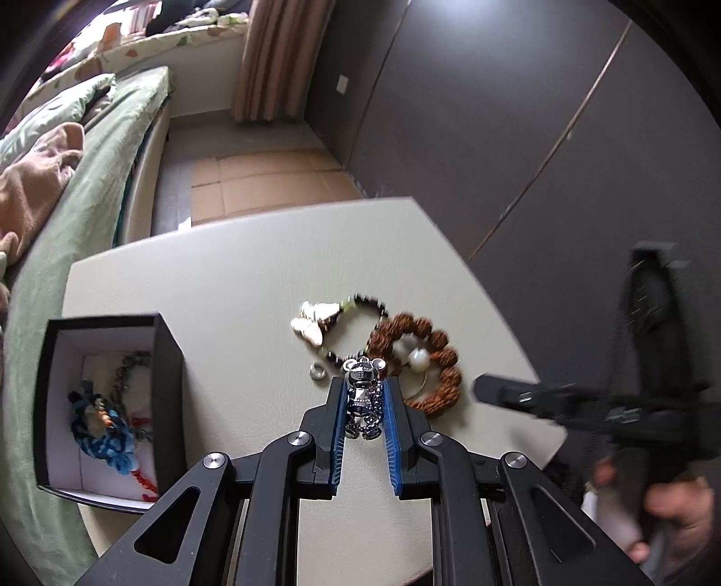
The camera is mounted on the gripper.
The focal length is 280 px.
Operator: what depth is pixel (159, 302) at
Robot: ~190 millimetres
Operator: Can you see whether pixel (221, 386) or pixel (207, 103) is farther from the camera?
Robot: Pixel (207, 103)
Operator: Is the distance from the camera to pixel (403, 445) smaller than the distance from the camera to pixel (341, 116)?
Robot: Yes
